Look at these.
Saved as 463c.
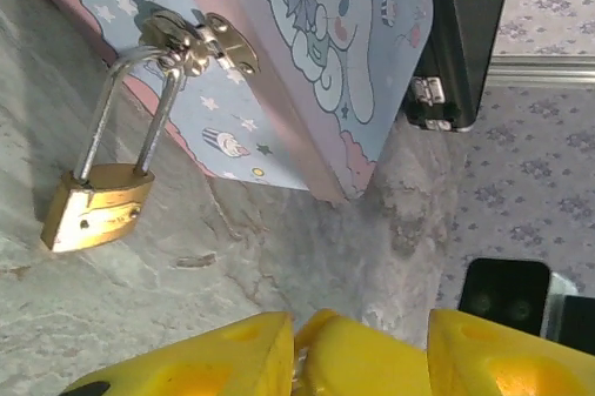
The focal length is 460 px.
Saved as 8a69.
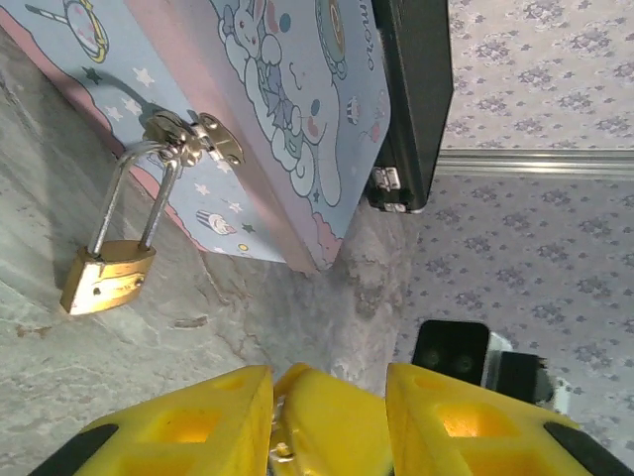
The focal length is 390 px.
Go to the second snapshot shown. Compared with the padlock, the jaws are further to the right in the image.
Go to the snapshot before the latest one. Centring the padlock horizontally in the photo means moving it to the right.
